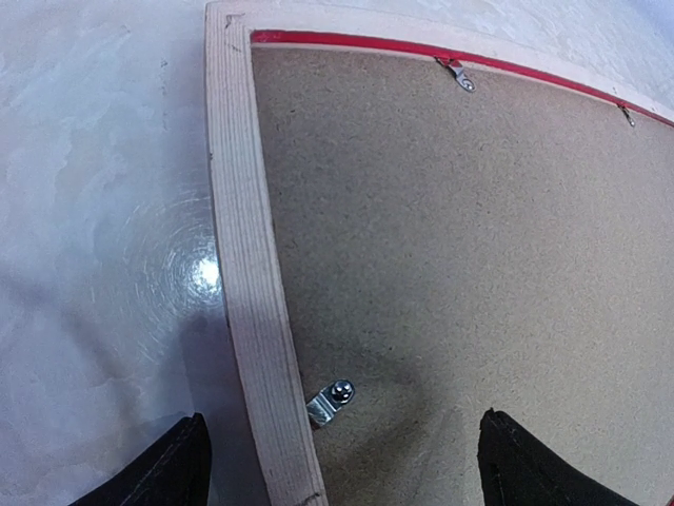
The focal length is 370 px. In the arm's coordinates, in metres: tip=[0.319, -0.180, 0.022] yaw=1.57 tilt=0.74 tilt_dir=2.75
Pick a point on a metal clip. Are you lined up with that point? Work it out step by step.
Metal clip: pixel (338, 394)
Spot straight below the gripper: (335, 433)
Error right in the picture ~ 0.001 m
Error up in the picture ~ 0.012 m
Picture right, in the arm's axes = (cos(yaw), sin(yaw)) = (cos(1.57), sin(1.57)) = (0.001, 1.000)
Picture up, in the arm's axes = (-sin(yaw), cos(yaw)) = (-1.000, 0.001)
Move = error right * picture right + error up * picture up = 0.001 * (0.001, 1.000) + 0.012 * (-1.000, 0.001) = (-0.012, 0.001) m
Target = tip + move = (0.319, -0.180) + (-0.012, 0.001) = (0.307, -0.179) m
Distance to move = sqrt((-0.012)**2 + 0.001**2) = 0.012 m
Lined up (within 0.02 m)? 0.012 < 0.02, so yes
